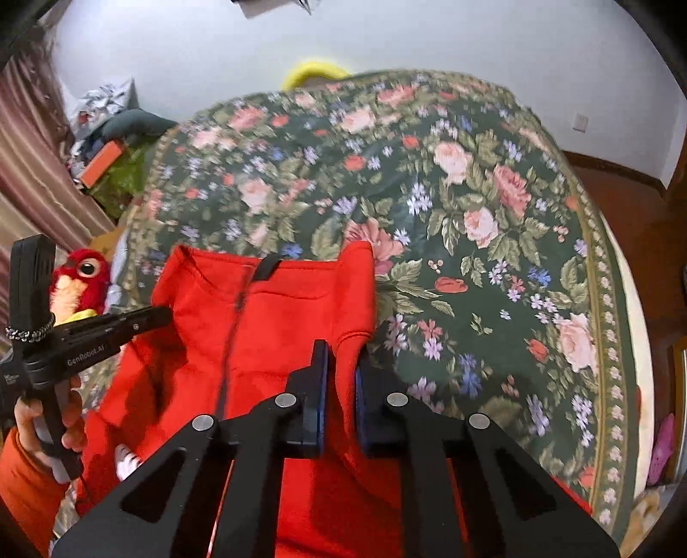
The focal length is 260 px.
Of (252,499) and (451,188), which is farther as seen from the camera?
(451,188)

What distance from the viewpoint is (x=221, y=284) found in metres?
0.194

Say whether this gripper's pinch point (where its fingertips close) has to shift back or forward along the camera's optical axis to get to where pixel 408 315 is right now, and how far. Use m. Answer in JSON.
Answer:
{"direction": "forward", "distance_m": 0.033}

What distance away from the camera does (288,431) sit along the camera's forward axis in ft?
0.220

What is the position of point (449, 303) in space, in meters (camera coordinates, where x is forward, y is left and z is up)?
(0.175, -0.081, -0.014)

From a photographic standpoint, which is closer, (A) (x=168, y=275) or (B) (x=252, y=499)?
(B) (x=252, y=499)

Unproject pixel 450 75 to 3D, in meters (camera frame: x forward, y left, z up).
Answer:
(0.322, -0.200, 0.364)

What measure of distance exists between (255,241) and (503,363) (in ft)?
0.967

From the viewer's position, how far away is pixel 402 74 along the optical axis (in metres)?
0.339

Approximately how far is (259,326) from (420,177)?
19.0 cm

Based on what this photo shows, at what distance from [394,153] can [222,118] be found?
34.4 centimetres

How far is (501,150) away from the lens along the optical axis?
0.746 feet

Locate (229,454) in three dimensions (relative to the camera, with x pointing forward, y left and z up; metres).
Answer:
(0.061, 0.031, -0.050)

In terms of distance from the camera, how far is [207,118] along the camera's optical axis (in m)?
0.386

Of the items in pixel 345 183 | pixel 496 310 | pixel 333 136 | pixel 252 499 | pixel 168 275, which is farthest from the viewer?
pixel 333 136

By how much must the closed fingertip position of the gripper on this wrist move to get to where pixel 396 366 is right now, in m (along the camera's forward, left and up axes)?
(0.015, -0.034, -0.011)

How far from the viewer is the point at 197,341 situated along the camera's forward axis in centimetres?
19.3

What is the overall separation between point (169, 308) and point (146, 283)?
23.7 centimetres

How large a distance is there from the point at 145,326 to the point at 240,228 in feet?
0.678

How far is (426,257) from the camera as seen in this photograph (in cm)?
21.5

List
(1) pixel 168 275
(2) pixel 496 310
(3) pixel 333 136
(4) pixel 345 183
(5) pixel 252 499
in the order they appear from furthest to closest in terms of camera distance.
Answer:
(3) pixel 333 136, (4) pixel 345 183, (1) pixel 168 275, (2) pixel 496 310, (5) pixel 252 499

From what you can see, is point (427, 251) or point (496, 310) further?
point (427, 251)

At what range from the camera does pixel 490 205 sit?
210 mm

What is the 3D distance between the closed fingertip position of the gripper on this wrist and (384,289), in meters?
0.069

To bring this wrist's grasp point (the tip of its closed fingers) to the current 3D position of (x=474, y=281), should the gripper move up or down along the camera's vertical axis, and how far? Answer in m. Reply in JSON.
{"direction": "up", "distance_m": 0.039}

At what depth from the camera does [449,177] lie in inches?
8.57

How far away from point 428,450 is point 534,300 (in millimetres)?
199
